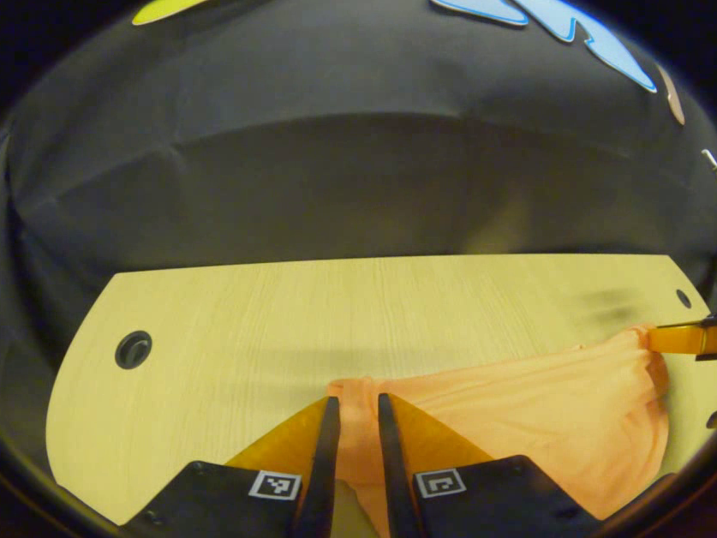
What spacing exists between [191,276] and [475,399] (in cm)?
37.1

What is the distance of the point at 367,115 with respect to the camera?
24.1 cm

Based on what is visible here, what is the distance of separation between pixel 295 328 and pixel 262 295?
2.71 inches

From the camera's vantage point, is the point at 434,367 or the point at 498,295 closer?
the point at 434,367

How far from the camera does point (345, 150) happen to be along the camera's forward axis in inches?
10.42

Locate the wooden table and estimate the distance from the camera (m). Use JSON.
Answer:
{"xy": [409, 313], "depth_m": 0.275}

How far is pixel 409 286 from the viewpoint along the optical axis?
0.307 meters

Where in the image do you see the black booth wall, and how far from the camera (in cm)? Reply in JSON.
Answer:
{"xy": [357, 183], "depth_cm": 29.0}

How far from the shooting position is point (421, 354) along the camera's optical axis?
23.3 centimetres

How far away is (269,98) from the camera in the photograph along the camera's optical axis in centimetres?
22.3

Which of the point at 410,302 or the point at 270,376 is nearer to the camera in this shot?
the point at 270,376

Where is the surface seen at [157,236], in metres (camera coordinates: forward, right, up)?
(0.313, -0.287, 0.058)

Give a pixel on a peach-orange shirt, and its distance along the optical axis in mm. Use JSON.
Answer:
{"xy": [546, 397], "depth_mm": 169}

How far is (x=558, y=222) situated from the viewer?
323 millimetres

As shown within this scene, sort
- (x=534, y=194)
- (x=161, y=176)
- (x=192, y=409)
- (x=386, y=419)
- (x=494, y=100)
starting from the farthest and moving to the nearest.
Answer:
(x=534, y=194) → (x=161, y=176) → (x=494, y=100) → (x=192, y=409) → (x=386, y=419)

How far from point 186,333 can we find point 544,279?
17.65 inches

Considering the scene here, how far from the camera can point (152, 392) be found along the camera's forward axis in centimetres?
18.4

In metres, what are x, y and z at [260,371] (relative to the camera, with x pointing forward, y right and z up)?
(0.217, -0.087, -0.103)

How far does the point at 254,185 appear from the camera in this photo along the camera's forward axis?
11.14 inches

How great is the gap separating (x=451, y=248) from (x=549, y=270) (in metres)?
0.156
